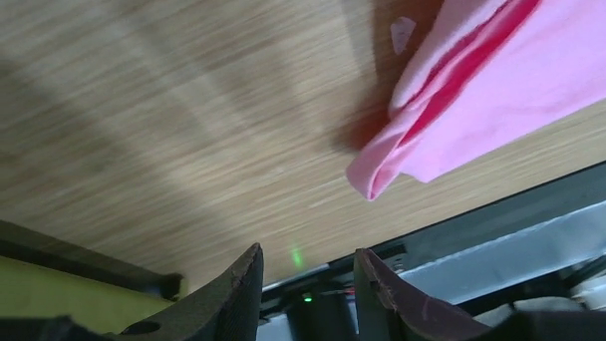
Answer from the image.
In image terms, is the small white scrap at <402, 29> left of the end effector? True or false?
False
how far is the pink cloth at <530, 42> off the gripper centerline, left or right?
8.6 cm right or so.
How far is the pink cloth in front of your fingers, counting only the gripper's forward direction?
Around 6.3 cm forward.
What's the approach-axis offset to the small white scrap at <402, 29> from the fingertips?
5.1 cm from the fingertips.
